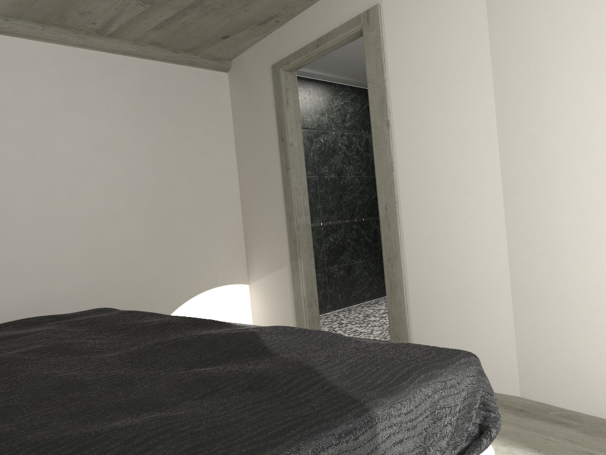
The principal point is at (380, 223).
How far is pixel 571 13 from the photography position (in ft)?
8.37

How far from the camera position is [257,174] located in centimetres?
497

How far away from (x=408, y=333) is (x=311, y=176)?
10.1 feet

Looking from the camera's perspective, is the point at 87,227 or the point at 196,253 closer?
the point at 87,227

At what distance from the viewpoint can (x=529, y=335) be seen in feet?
9.53

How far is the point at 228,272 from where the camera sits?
203 inches

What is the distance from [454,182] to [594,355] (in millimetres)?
1238

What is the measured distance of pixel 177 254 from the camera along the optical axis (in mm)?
4751

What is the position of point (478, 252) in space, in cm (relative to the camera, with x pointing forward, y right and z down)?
(309, 58, 17)

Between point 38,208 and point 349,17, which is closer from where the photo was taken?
point 349,17

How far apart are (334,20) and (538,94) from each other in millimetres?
1811

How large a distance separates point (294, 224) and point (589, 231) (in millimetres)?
2623

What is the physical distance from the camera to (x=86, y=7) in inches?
146

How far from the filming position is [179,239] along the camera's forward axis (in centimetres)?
477

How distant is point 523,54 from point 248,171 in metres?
3.15

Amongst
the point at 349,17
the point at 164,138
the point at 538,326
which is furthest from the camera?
the point at 164,138

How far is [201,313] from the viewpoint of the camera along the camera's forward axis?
490 cm

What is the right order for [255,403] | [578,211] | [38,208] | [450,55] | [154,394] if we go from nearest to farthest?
[255,403] < [154,394] < [578,211] < [450,55] < [38,208]

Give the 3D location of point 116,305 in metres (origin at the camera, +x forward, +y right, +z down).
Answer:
(4.32, -2.20, 0.68)

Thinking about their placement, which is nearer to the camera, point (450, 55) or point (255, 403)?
point (255, 403)

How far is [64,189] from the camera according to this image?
407 centimetres

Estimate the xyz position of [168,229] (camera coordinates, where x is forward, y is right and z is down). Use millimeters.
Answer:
(4701, -1929, 54)

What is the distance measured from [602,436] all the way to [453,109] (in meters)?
1.92
